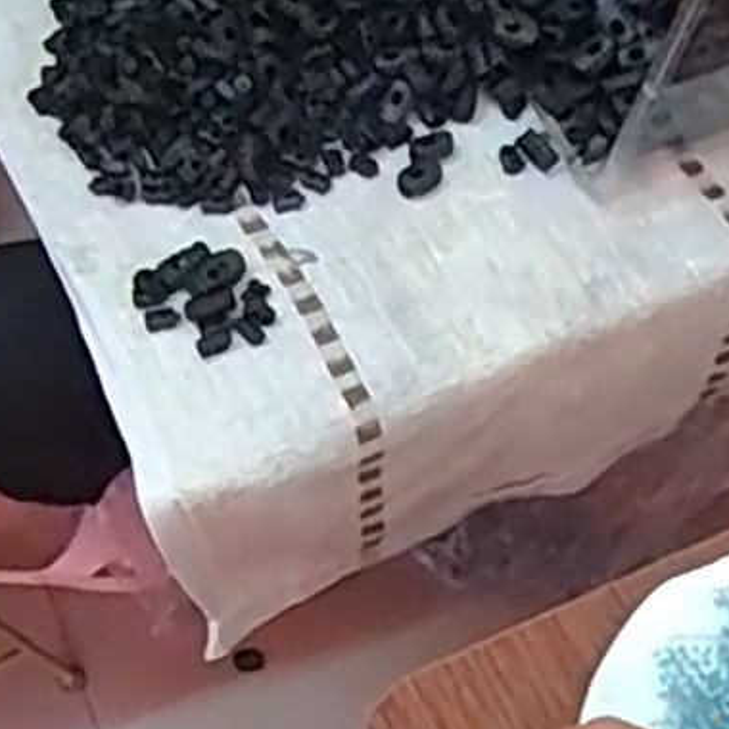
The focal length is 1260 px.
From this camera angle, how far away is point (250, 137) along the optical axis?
0.601 metres

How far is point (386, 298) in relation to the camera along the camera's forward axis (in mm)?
565

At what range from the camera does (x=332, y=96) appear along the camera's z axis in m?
0.616

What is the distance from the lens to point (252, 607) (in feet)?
2.007

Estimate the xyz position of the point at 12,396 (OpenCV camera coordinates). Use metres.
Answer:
(-0.188, 0.017, 0.669)

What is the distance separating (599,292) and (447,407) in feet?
0.282

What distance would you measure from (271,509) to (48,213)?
7.21 inches

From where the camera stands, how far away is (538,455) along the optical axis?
628mm

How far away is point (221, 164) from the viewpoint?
59.7 cm

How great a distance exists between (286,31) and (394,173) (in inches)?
3.69

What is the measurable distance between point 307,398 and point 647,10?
0.241 meters

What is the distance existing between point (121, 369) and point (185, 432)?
45 mm

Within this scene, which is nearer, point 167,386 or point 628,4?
point 167,386

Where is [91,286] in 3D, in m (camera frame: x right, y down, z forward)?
(-0.124, -0.035, 0.571)

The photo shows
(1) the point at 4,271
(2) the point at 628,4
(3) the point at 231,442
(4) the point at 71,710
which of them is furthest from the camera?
(4) the point at 71,710

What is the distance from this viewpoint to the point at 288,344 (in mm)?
552

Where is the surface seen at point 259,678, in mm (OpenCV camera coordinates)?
(-81, 242, 977)

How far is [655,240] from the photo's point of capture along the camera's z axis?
57.7 centimetres

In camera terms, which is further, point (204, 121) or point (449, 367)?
point (204, 121)

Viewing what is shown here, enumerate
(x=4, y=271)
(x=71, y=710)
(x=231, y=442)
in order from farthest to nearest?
(x=71, y=710) > (x=4, y=271) > (x=231, y=442)

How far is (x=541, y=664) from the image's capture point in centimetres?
44.4

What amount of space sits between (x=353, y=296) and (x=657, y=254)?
0.138 meters

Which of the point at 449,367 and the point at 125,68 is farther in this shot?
the point at 125,68
